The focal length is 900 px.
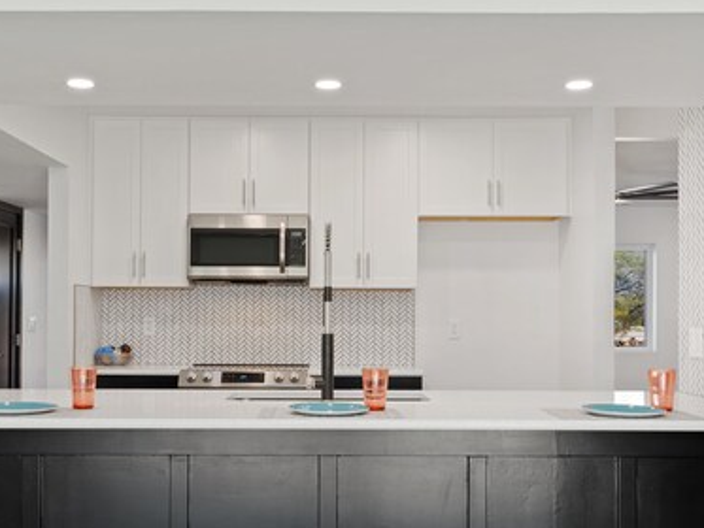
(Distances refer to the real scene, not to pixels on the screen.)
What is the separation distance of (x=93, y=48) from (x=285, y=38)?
1.99 feet

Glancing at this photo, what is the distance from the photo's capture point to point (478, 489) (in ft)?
9.61

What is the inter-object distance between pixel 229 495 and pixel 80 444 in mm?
516

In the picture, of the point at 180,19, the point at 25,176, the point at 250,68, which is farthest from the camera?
the point at 25,176

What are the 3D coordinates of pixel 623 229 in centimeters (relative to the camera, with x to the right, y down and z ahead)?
(282, -36, 944)

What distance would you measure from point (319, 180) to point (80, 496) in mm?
2961

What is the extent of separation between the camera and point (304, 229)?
5339 mm

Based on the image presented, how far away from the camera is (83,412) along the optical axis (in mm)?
2911

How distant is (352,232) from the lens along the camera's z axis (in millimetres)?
5458

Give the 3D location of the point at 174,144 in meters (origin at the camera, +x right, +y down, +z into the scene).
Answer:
(-1.08, -0.73, 5.45)

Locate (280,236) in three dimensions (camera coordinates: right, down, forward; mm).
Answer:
(-427, -162, 5318)

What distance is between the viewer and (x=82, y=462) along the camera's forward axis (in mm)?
2894

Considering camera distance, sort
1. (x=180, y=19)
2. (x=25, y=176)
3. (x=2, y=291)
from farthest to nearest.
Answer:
1. (x=2, y=291)
2. (x=25, y=176)
3. (x=180, y=19)

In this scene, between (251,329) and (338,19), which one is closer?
(338,19)

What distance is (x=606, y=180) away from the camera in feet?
16.9

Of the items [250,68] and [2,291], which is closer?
[250,68]

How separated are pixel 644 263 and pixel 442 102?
22.0 ft

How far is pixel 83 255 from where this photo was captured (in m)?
5.35

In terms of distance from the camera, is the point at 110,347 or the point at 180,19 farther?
the point at 110,347

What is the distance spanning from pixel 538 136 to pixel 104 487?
11.8ft

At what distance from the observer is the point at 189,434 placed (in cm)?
290

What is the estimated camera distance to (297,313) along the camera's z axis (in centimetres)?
572

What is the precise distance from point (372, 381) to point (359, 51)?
1074 mm
